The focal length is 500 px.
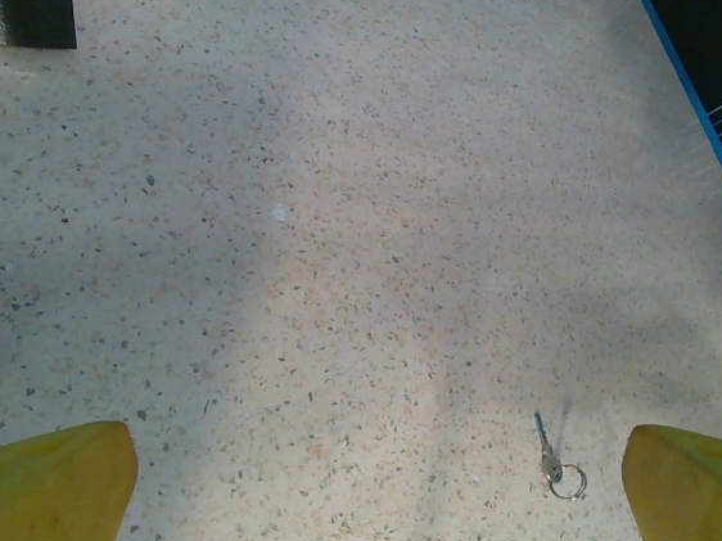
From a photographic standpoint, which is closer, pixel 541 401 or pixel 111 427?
pixel 111 427

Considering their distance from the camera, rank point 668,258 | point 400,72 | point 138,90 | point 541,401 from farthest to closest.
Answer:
point 668,258, point 400,72, point 541,401, point 138,90

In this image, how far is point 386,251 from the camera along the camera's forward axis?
290 millimetres

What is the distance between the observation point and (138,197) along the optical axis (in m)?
0.23

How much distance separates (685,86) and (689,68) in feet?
0.16

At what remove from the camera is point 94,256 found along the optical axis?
0.680 ft

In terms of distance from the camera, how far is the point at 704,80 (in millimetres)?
716

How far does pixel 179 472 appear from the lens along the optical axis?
0.20m

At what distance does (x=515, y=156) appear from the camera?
0.40 m

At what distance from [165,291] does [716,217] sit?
2.016 ft

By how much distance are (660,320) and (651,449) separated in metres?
0.40

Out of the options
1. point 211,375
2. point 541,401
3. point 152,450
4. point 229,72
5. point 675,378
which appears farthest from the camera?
point 675,378

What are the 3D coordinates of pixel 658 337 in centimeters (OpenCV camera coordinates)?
(24.8, 5.6, 41.0)

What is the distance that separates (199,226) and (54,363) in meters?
0.08

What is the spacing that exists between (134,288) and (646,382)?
0.36 metres

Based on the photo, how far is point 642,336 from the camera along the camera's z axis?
0.40 m

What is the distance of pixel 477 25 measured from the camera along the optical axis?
1.446ft

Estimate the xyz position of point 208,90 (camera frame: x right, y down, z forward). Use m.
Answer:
(-0.081, -0.096, 0.267)

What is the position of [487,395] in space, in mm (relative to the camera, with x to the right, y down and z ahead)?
(74, 73, 290)

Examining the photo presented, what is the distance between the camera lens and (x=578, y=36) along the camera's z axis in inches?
21.74

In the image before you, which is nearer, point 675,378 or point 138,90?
point 138,90

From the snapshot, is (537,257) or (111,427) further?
(537,257)

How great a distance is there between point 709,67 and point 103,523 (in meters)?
0.90
